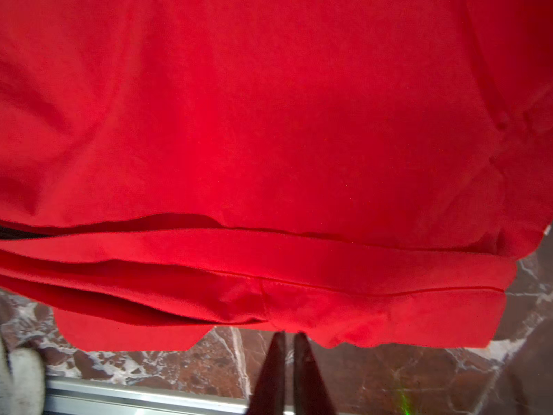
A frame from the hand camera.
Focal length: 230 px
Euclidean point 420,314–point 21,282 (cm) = 22.6
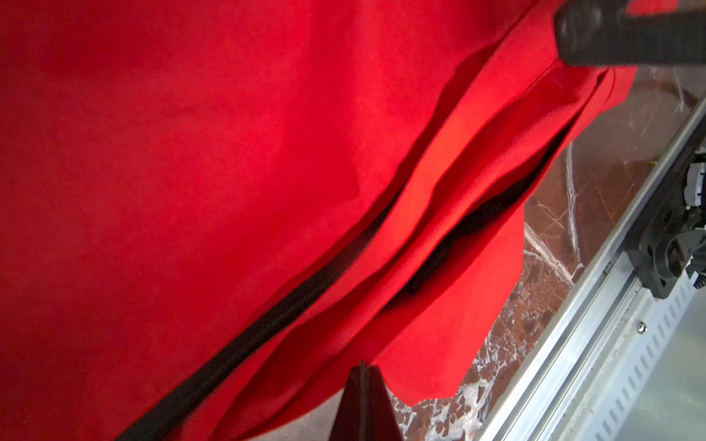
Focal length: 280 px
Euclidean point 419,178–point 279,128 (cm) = 5.6
